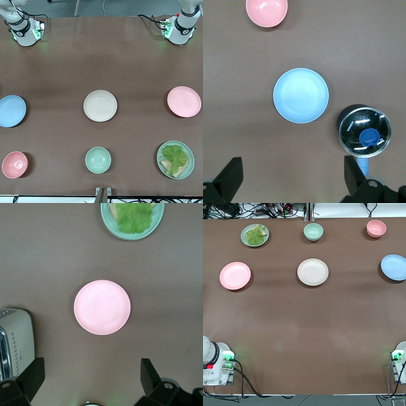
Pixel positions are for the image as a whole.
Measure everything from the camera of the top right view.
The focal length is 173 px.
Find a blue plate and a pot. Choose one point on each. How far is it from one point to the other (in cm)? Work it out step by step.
Blue plate: pixel (300, 96), depth ≈ 64.2 cm
Pot: pixel (365, 130), depth ≈ 55.2 cm
Difference in the image plane ≈ 23.7 cm
Depth difference = 64.2 - 55.2 = 9.0 cm
Total distance = sqrt(difference in the image plane^2 + depth difference^2) = sqrt(23.7^2 + 9.0^2) = 25.4 cm
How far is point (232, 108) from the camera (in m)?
0.656
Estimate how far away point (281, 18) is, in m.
0.594
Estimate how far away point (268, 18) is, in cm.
60.5
